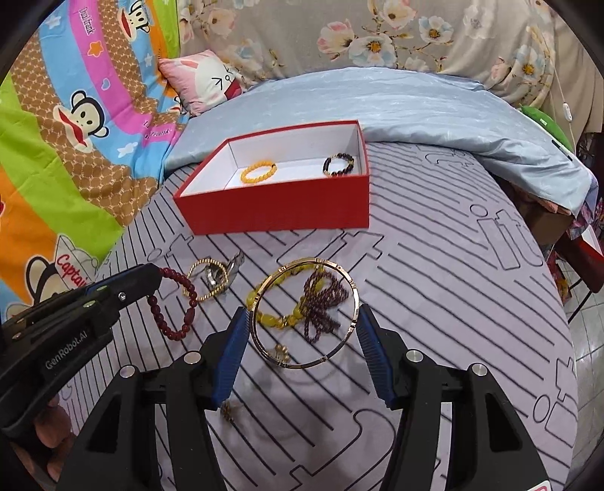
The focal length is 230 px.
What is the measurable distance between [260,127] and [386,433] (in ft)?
1.791

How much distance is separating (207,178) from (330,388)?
316 millimetres

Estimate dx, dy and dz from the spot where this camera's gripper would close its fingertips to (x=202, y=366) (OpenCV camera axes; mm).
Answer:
(-37, 4, -58)

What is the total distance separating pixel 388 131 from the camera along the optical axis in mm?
360

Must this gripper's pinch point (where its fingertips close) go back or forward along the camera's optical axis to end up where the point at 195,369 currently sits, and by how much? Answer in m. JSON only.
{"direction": "back", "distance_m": 0.061}

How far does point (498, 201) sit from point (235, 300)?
1.179 feet

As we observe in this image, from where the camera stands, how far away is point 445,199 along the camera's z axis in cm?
25.3

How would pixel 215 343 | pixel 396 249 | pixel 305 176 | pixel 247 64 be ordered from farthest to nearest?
1. pixel 247 64
2. pixel 305 176
3. pixel 396 249
4. pixel 215 343

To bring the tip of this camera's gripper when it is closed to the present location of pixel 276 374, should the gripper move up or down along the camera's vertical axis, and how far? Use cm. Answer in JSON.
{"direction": "down", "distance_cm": 5.7}

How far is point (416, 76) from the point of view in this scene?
721 millimetres

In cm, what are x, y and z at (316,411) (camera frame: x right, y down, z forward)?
(0.9, 11.3, 14.1)

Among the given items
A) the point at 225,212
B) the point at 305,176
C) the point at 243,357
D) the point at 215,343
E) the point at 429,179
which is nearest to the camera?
the point at 215,343

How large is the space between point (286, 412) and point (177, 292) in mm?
175

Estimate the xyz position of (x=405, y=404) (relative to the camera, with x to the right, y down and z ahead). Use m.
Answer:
(0.034, 0.050, 0.061)

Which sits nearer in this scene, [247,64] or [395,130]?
[395,130]

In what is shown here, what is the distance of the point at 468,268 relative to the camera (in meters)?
0.186

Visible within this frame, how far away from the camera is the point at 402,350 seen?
82 millimetres

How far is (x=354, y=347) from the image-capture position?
16.9 centimetres

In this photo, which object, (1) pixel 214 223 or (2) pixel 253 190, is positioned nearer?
(2) pixel 253 190

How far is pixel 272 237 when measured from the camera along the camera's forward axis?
0.263 meters

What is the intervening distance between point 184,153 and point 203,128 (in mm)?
178

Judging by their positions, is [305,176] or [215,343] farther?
[305,176]

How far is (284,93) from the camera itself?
713 millimetres

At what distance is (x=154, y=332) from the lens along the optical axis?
20.5 centimetres

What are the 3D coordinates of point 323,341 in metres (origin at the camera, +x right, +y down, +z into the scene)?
(0.016, 0.070, 0.177)

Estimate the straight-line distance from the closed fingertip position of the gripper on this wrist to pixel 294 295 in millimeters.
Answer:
83

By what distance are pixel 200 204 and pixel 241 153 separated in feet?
0.594
